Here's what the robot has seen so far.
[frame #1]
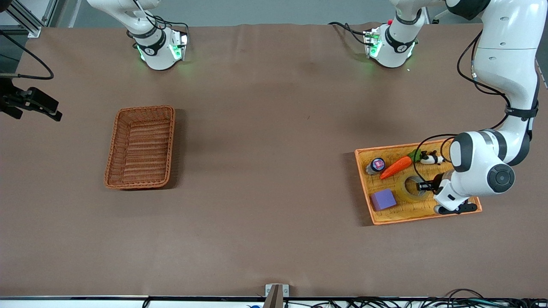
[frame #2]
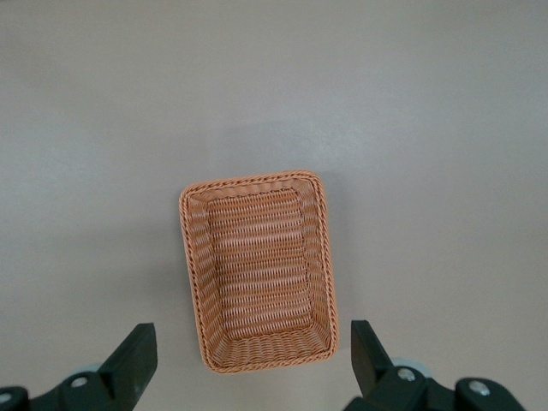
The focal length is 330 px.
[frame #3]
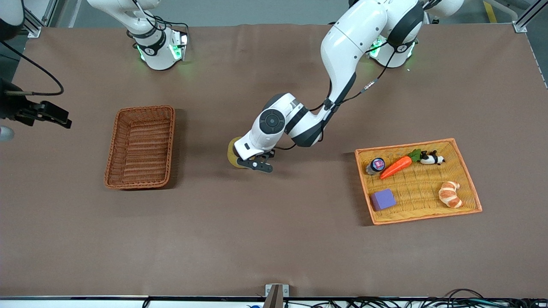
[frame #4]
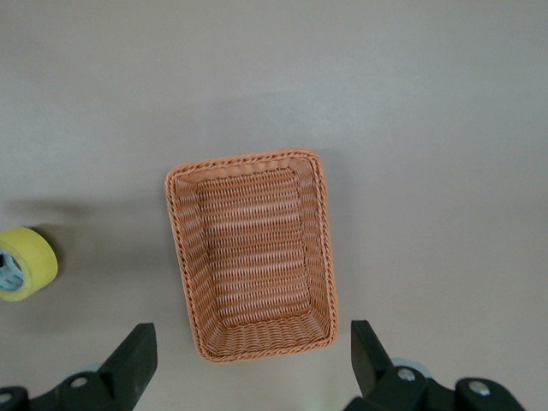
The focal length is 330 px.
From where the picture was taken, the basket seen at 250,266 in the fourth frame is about 59.2 centimetres away.
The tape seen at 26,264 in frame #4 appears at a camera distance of 51.2 centimetres.
